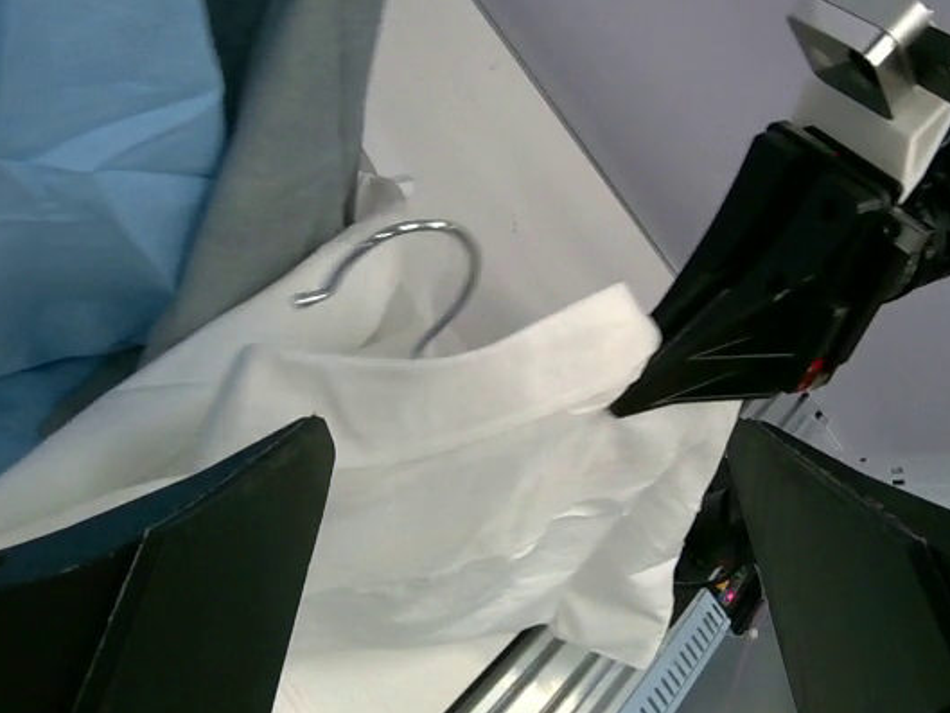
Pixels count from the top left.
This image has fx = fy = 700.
Tell me whether the white shirt at 431,469 sits left of the fingers. (Y/N)

Y

What's the forward offset of the white shirt at 431,469 from the fingertips along the tool axis? Give it in cm. Number only.

5.2

